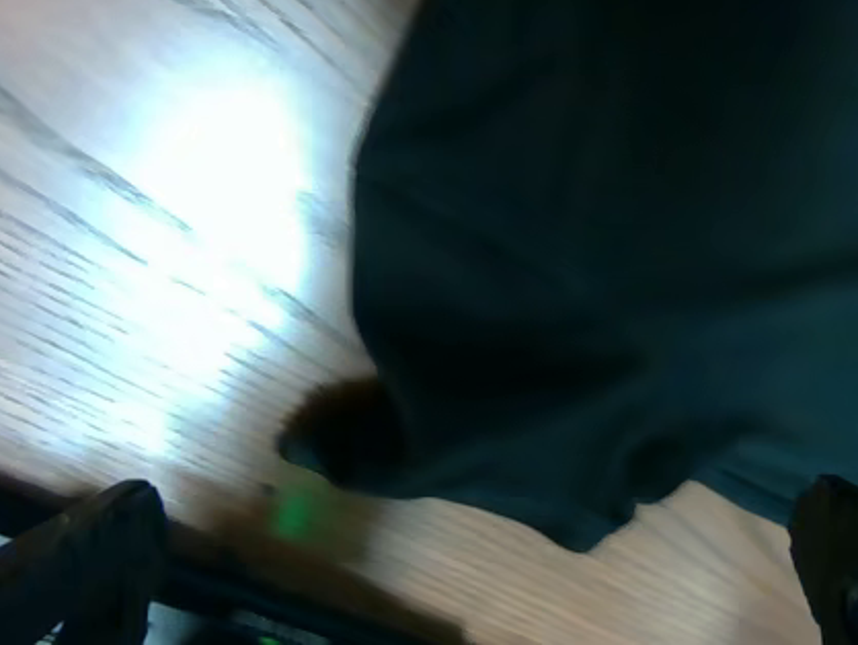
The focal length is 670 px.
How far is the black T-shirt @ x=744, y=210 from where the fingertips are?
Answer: 18.6 cm.
